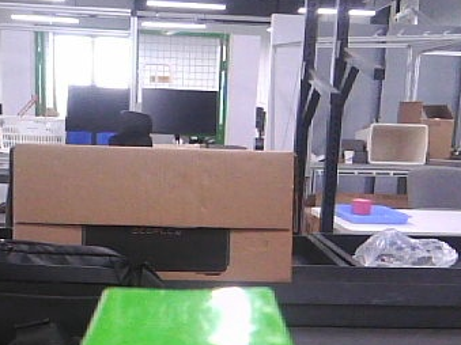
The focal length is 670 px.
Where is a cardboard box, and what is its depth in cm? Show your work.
Pixel: (180, 205)
Endpoints: (13, 208), (291, 217)
Size in the image = sqrt((291 - 13)^2 + (217 - 208)^2) = 278 px
Physical size ≈ 44.8 cm
Distance = focal length * physical size / size in the image = 670 * 44.8 / 278 = 108.0 cm
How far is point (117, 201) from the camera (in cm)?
107.0
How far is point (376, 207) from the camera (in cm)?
258.2
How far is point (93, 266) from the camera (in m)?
0.95
